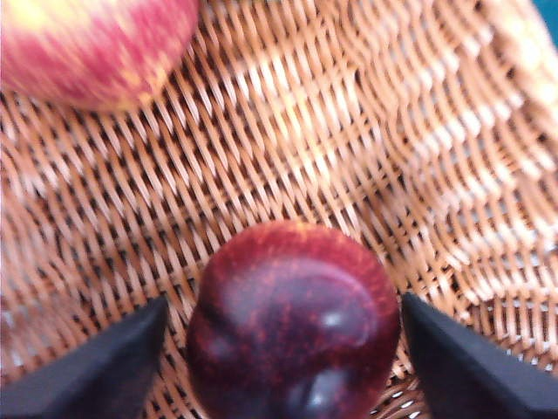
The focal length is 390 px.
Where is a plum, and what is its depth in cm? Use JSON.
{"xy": [294, 321], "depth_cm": 9.0}
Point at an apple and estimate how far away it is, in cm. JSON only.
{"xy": [91, 49], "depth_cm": 10.0}
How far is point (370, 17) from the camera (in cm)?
14.1
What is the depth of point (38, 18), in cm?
9.2
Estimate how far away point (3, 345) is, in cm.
11.7
